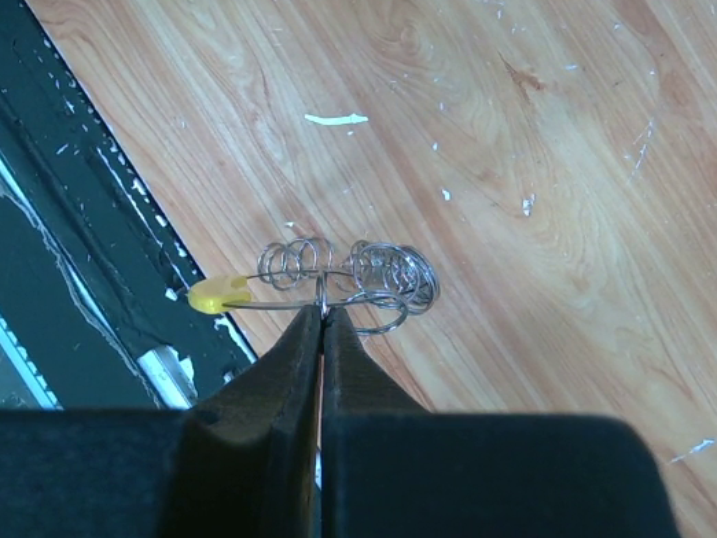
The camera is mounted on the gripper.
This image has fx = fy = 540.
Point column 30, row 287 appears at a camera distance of 30.9 cm.
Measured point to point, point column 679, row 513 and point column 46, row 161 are 40.6 cm apart.
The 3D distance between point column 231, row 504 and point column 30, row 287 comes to 31.9 cm.
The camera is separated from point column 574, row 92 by 27.4 cm.
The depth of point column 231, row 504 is 4.7 cm.
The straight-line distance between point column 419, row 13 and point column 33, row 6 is 21.8 cm.
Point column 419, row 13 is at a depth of 27.5 cm.
